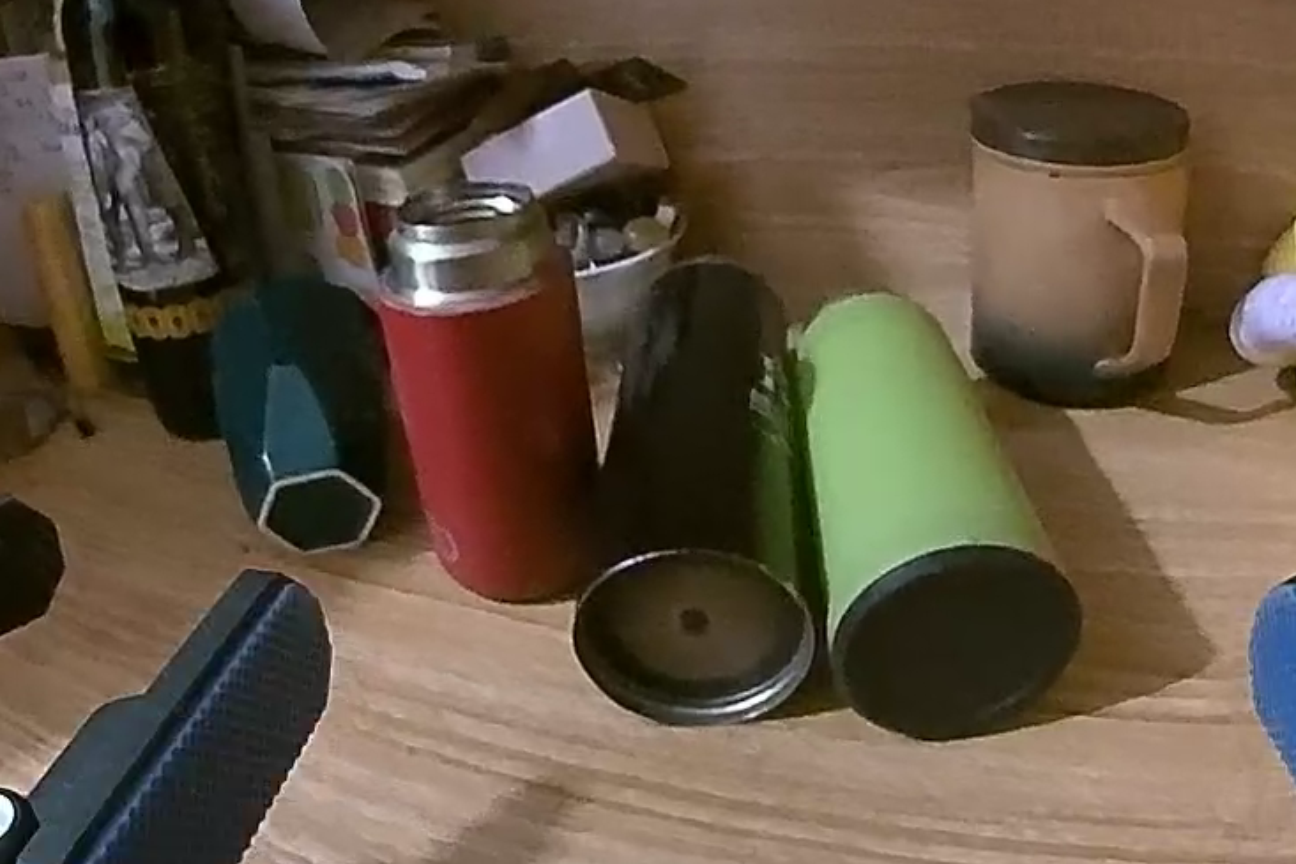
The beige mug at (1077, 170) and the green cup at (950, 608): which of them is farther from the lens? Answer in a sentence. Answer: Looking at the beige mug at (1077, 170) and the green cup at (950, 608), the one further back is the beige mug.
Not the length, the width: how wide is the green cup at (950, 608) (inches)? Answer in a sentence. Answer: The span of the green cup at (950, 608) from edge to edge is 2.3 in.
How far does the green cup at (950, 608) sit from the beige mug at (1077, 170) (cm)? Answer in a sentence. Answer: A straight line from the beige mug at (1077, 170) to the green cup at (950, 608) would be 19.3 cm long.
